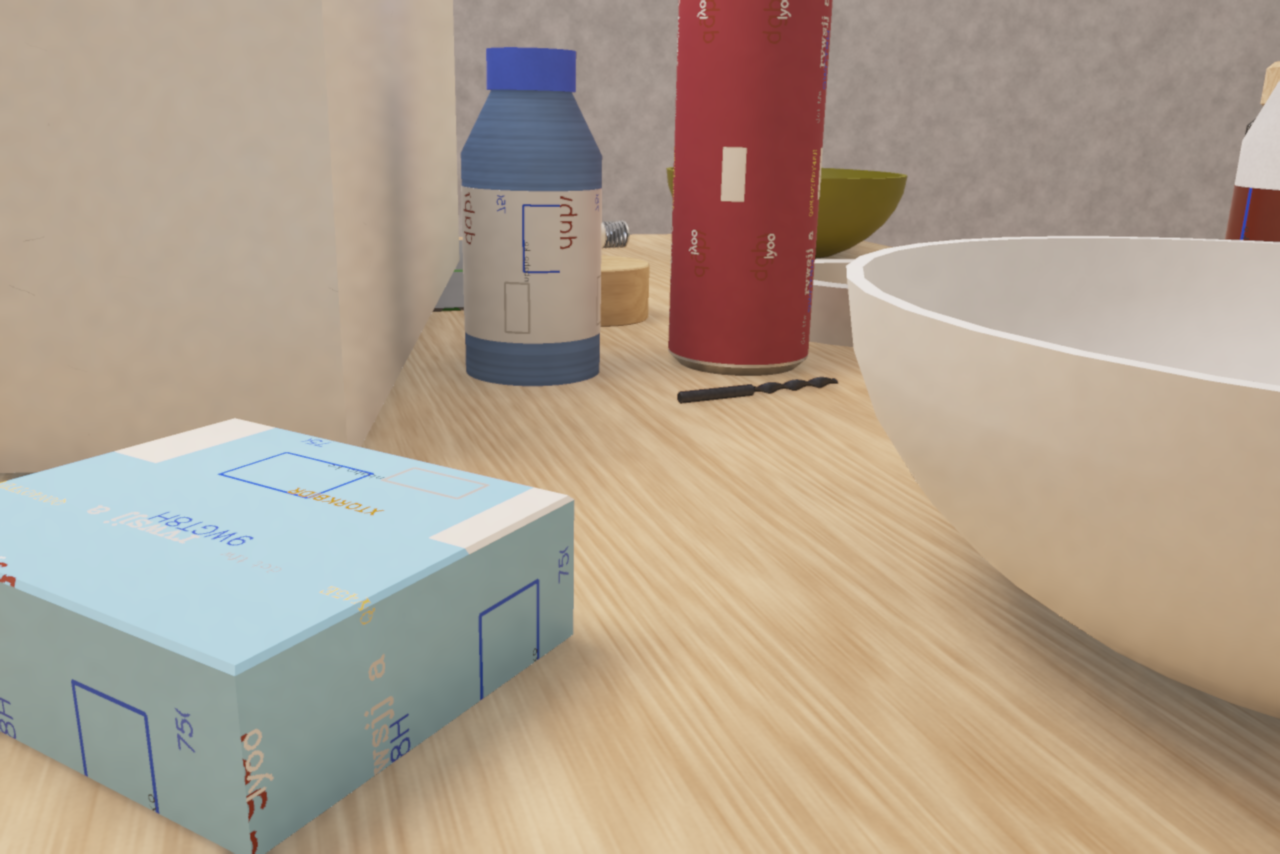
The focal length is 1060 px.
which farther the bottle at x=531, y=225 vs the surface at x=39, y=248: the bottle at x=531, y=225
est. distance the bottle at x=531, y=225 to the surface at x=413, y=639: 0.219m
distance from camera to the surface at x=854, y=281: 0.184m
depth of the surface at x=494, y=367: 0.363m
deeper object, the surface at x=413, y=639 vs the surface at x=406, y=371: the surface at x=406, y=371
